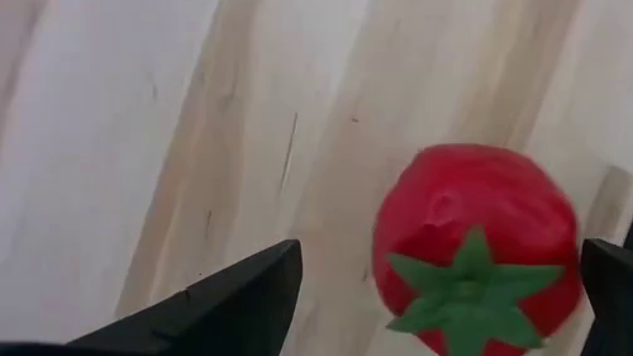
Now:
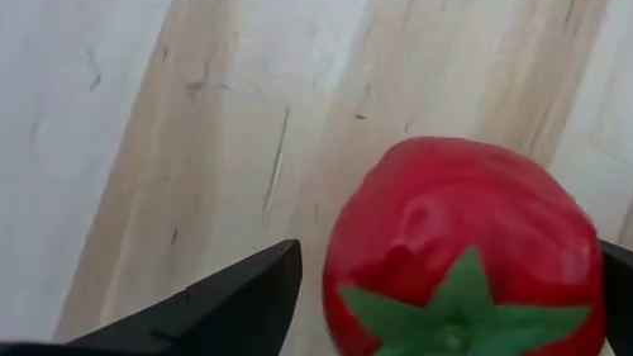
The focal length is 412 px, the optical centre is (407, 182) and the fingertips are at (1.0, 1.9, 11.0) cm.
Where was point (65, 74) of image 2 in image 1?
[127, 86]
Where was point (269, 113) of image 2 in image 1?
[281, 118]
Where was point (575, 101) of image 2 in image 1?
[544, 100]
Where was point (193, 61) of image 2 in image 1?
[224, 77]
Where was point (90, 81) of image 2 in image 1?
[148, 91]
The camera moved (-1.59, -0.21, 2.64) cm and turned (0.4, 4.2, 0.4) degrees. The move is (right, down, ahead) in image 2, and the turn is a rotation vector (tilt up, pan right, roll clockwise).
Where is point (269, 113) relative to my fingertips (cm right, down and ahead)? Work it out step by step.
In image 1: (281, 118)
Lens distortion: small
With the camera's turn undone = (281, 118) rotated by (-0.4, -4.2, -0.4) degrees = (247, 120)
Disparity in x = 247 − 269 = -22 px
Pixels from centre = 247 − 407 = -160 px
Depth = (focal length × move right − pixels from centre × move ahead) / disparity = (412 × (-1.59) − (-160) × 2.64) / (-22) = (-655.08 − (-422.4)) / (-22) = -232.68 / (-22) = 10.6 cm
Right of the camera = (x − centre x) × depth / focal length = (269 − 407) × 10.6 / 412 = -3.6 cm
Down from the camera = (y − centre y) × depth / focal length = (113 − 182) × 10.6 / 412 = -1.8 cm
From the fingertips = (right, down, depth) − fingertips = (-3.6, -1.8, 10.6) − (1.0, 1.9, 11.0) = (-4.6, -3.7, -0.4) cm
Would the fingertips close on that exact spot? no
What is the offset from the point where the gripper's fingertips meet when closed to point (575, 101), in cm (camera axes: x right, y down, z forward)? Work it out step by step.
In image 1: (544, 100)
Lens distortion: small
With the camera's turn undone = (544, 100) rotated by (-0.4, -4.2, -0.4) degrees = (510, 104)
Disparity in x = 510 − 575 = -65 px
Pixels from centre = 510 − 407 = 103 px
Depth = (focal length × move right − pixels from centre × move ahead) / disparity = (412 × (-1.59) − 103 × 2.64) / (-65) = (-655.08 − 271.92) / (-65) = -927 / (-65) = 14.3 cm
Right of the camera = (x − centre x) × depth / focal length = (575 − 407) × 14.3 / 412 = 5.8 cm
Down from the camera = (y − centre y) × depth / focal length = (101 − 182) × 14.3 / 412 = -2.8 cm
From the fingertips = (right, down, depth) − fingertips = (5.8, -2.8, 14.3) − (1.0, 1.9, 11.0) = (4.8, -4.7, 3.3) cm
Would the fingertips close on that exact spot? no
